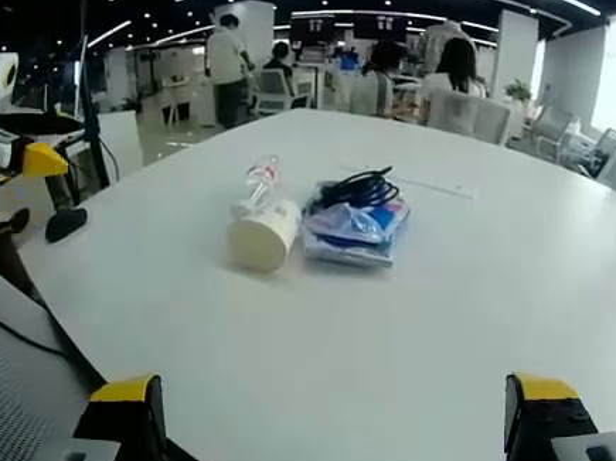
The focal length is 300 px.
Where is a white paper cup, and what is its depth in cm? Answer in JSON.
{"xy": [261, 238], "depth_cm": 31.8}
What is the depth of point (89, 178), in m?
1.416
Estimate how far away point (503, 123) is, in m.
1.241
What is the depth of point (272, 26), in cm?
451.6
